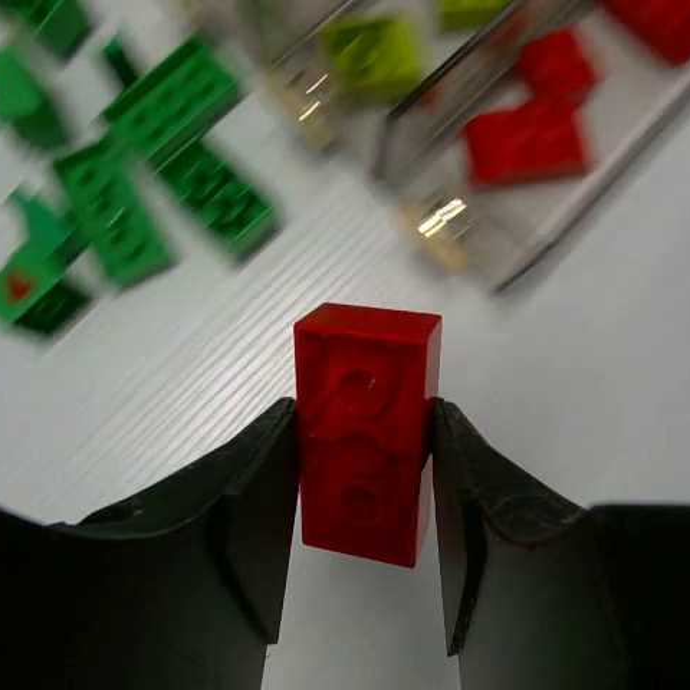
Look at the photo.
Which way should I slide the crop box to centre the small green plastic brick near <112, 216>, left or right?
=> left
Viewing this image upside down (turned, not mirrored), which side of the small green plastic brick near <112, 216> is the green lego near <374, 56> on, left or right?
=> left
